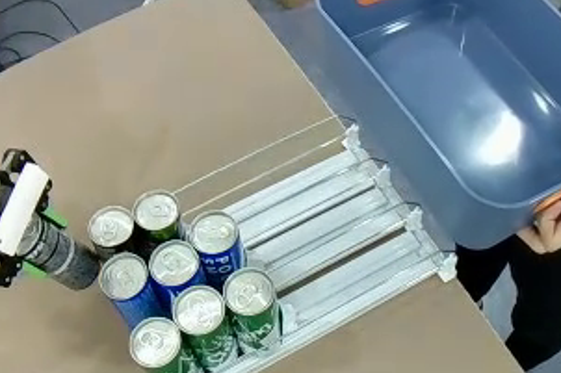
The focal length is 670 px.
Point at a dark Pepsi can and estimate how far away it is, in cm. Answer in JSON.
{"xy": [214, 236], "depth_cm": 67.5}
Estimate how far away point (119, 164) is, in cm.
87.6
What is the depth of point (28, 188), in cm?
50.1
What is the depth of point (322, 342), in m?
0.780
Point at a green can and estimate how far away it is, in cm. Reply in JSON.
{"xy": [199, 310], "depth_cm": 63.8}
